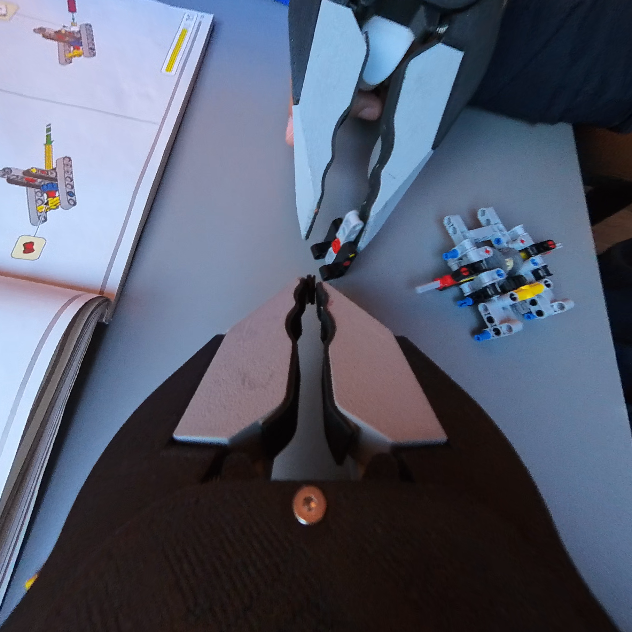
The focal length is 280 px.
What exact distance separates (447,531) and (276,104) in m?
0.27

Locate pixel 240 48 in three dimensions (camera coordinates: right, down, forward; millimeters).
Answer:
(-64, -227, 230)

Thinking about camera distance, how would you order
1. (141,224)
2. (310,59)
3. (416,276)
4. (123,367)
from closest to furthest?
(310,59), (123,367), (141,224), (416,276)

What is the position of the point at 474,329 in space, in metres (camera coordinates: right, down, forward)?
(0.107, 0.009, 0.191)

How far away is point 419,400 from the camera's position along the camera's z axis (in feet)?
0.24

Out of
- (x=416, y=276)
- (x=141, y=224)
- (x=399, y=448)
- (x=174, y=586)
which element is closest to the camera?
(x=174, y=586)

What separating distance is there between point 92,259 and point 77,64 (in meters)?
0.15

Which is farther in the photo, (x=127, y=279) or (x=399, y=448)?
(x=127, y=279)

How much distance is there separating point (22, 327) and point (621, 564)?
0.33m

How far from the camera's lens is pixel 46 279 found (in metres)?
0.15

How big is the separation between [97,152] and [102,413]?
0.16m

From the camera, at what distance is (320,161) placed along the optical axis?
14.0 centimetres

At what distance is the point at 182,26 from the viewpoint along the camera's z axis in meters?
0.22

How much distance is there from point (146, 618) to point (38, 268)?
0.18 metres

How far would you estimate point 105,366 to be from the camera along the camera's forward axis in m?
0.14

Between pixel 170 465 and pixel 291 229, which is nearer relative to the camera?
pixel 170 465

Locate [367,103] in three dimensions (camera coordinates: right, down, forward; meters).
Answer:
(0.035, -0.145, 0.187)

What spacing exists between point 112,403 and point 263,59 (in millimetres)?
281

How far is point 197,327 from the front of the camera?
0.16 m

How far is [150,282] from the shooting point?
0.16 metres

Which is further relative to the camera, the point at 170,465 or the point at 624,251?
the point at 624,251

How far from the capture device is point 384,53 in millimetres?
146

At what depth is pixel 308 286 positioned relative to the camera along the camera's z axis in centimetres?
13.7
